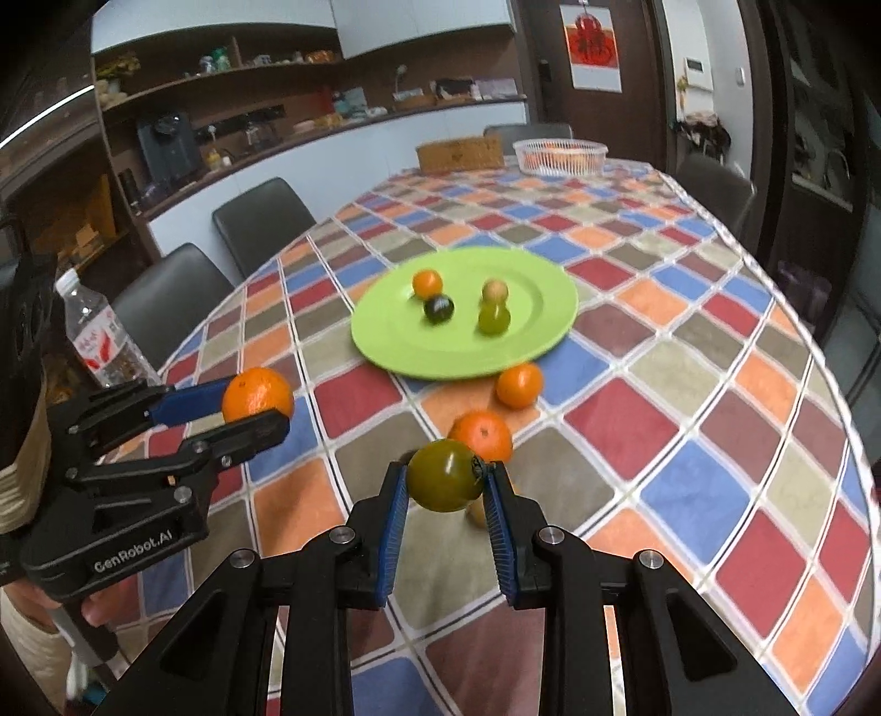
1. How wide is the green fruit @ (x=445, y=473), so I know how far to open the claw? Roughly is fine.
3 centimeters
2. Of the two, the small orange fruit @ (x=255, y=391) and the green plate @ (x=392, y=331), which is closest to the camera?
The small orange fruit
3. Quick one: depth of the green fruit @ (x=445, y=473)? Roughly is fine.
11 centimeters
